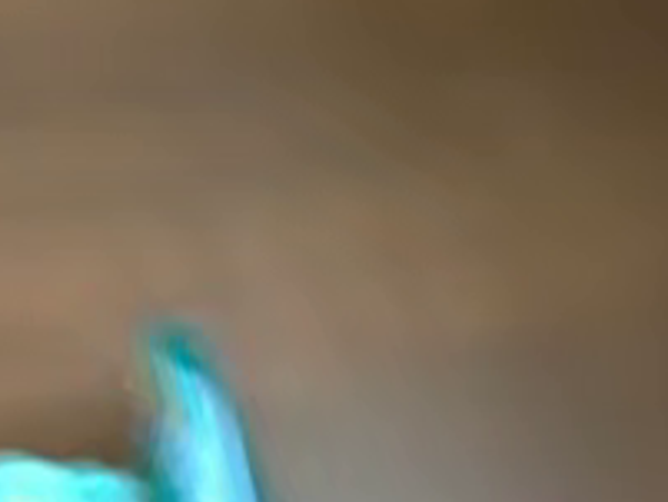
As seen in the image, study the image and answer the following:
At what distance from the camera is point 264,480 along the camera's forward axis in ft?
1.496

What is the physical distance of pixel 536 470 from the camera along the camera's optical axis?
0.538 m

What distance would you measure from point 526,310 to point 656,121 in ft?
0.634

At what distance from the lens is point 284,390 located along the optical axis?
18.99 inches

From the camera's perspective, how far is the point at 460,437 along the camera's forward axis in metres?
0.523

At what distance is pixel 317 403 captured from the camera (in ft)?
1.600

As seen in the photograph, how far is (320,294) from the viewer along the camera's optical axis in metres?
0.517

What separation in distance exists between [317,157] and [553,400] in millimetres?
162

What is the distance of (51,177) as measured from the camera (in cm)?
46.6

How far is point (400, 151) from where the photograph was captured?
0.588m

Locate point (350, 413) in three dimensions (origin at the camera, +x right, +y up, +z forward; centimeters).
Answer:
(0.5, -7.2, 49.6)

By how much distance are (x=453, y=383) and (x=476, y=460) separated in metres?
0.036

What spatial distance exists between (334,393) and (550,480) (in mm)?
114

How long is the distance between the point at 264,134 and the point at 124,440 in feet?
0.596

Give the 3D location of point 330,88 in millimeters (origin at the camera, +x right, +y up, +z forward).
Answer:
(-4, 85, 582)

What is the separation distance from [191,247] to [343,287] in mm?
79

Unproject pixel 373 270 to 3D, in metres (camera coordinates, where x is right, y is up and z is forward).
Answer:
(0.016, -0.010, 0.541)

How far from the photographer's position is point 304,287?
20.23 inches
